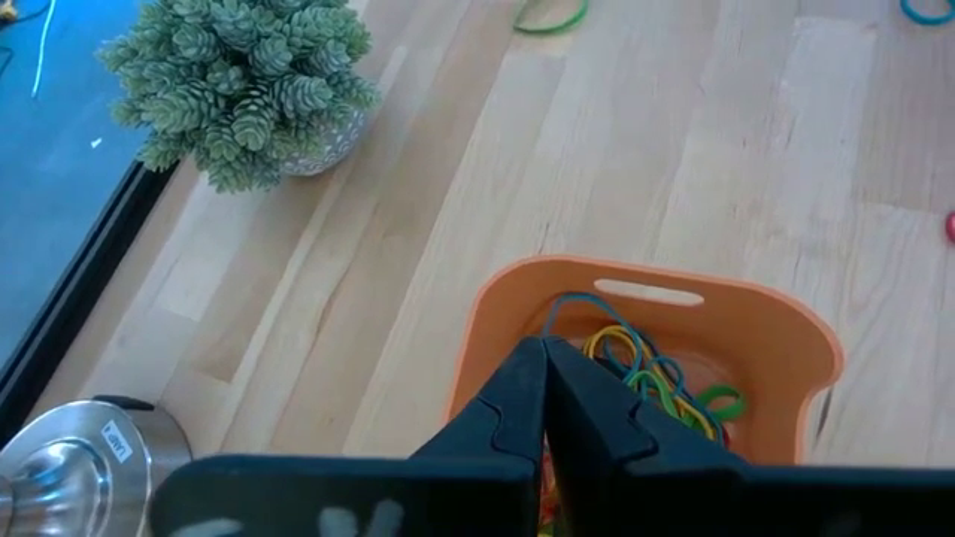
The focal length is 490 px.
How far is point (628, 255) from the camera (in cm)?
28.7
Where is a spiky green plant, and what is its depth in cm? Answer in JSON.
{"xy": [243, 84], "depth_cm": 25.8}
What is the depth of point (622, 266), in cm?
20.4
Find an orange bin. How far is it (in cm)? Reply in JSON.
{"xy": [748, 340], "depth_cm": 22.1}
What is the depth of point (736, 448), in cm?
23.6
